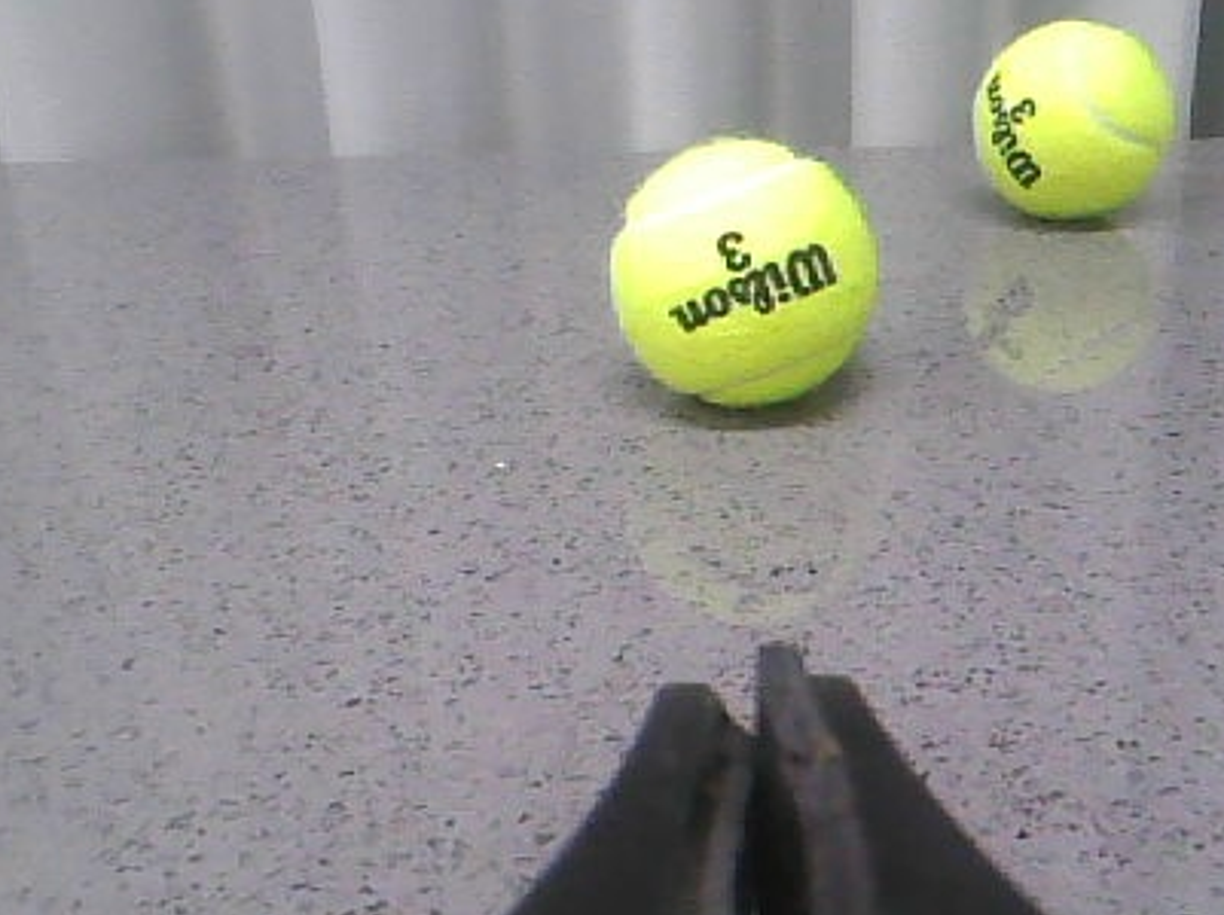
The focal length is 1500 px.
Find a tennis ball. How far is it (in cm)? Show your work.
Location: (749, 254)
Opposite edges: (620, 231), (869, 314)
Apparent size = √((869 - 620)² + (314 - 231)²) = 262 px
True size ≈ 6.2 cm
Depth = focal length · true size / apparent size = 1500 · 6.2 / 262 = 35.5 cm
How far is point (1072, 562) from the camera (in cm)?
30.6
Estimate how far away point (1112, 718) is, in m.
0.257
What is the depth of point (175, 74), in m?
0.612
